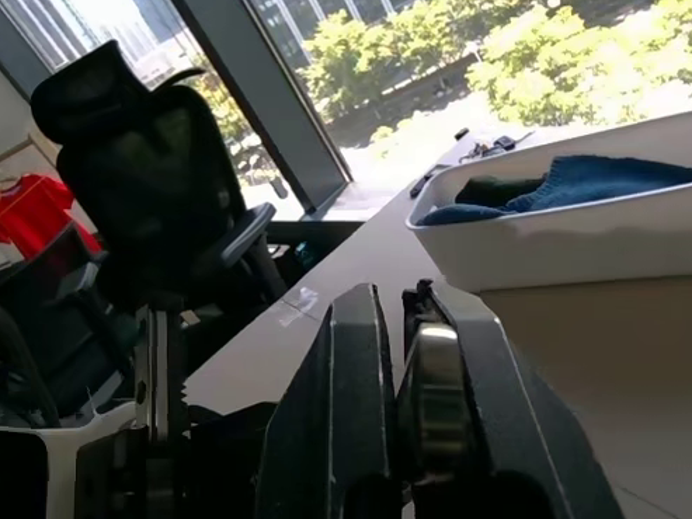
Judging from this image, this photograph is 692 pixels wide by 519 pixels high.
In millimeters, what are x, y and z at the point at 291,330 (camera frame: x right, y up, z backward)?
(-66, -87, -680)

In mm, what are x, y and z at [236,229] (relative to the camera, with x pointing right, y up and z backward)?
(-199, 54, -1020)

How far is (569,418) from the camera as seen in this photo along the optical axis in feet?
0.220

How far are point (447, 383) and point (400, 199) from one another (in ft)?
2.352

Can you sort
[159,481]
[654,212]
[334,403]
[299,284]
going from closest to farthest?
1. [334,403]
2. [159,481]
3. [654,212]
4. [299,284]

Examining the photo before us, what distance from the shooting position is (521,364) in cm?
7.4

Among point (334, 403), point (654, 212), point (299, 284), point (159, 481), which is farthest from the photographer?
point (299, 284)

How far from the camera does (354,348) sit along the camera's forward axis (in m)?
0.074

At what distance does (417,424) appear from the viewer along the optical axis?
0.063 m

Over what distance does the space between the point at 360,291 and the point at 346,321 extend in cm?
1.1

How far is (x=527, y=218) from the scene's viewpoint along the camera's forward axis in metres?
0.426

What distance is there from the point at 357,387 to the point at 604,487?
29 millimetres

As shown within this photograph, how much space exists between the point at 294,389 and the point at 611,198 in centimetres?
36.8

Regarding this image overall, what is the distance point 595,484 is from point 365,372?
1.11 inches

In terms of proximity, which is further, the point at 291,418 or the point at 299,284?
the point at 299,284

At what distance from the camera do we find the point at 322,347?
0.076 m

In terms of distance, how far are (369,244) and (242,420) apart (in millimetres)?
587

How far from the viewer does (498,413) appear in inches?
2.52

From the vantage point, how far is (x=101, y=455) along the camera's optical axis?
14.8cm

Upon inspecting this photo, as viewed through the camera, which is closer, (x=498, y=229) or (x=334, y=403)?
(x=334, y=403)

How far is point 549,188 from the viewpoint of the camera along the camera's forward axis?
1.471ft

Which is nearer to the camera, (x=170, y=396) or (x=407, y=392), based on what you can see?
(x=407, y=392)

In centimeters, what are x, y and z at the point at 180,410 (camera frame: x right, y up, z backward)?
(-4.7, -4.3, -16.0)
